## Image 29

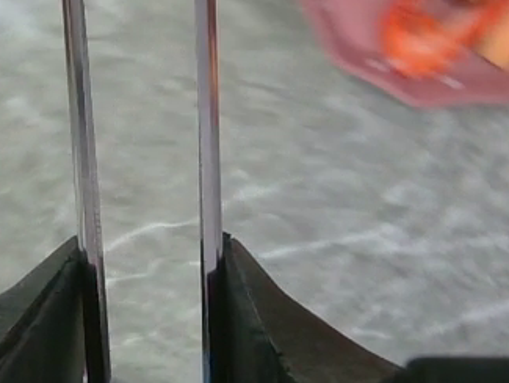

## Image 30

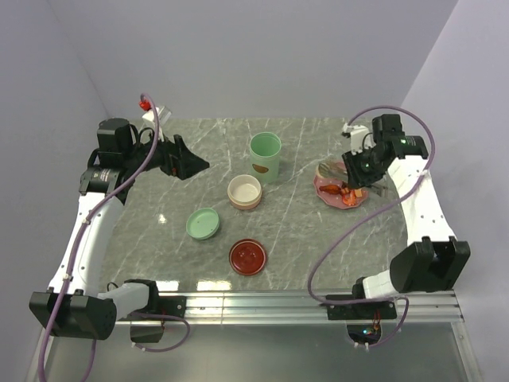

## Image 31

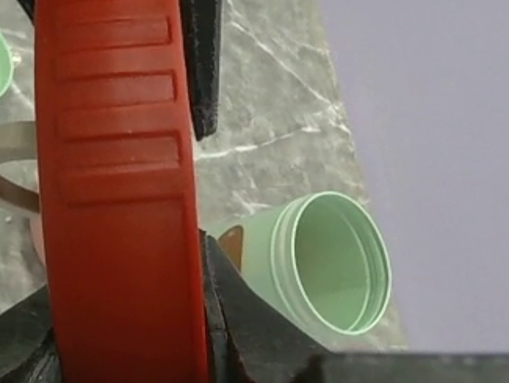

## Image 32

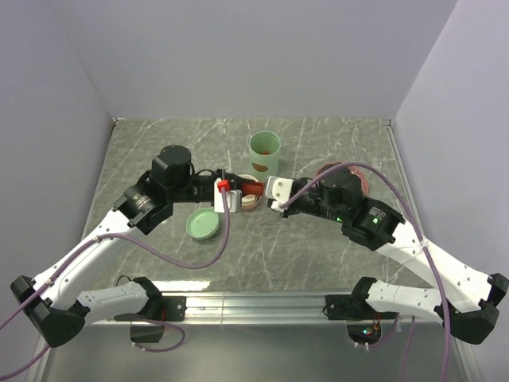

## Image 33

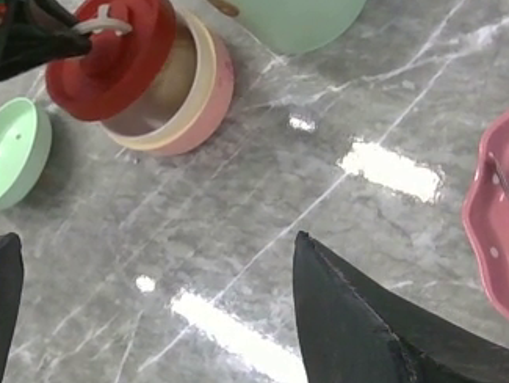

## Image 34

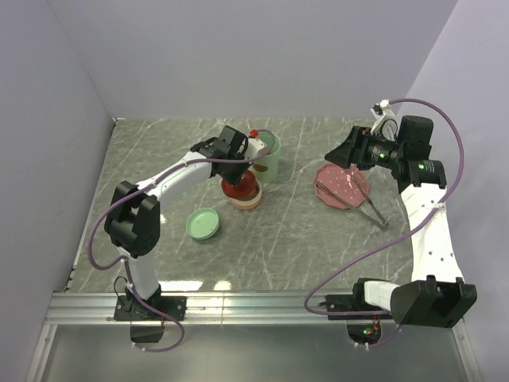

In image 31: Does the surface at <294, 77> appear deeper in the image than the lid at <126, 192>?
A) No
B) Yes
B
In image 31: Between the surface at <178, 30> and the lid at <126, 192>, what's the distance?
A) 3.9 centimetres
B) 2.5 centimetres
B
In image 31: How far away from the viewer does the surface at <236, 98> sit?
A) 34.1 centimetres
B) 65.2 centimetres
B
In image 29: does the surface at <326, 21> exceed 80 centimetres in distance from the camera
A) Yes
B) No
B
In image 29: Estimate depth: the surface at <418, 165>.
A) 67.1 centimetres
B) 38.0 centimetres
B
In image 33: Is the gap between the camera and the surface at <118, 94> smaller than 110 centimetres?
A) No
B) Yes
B
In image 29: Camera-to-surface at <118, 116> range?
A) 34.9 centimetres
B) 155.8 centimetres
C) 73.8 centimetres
A
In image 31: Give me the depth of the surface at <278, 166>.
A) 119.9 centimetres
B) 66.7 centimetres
B
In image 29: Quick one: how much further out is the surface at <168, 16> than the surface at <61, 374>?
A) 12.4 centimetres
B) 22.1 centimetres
B
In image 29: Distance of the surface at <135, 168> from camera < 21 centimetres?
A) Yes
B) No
B
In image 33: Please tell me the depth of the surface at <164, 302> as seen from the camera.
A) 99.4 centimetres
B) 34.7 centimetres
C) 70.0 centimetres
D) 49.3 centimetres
D
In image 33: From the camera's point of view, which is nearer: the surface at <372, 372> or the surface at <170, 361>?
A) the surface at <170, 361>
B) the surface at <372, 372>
B
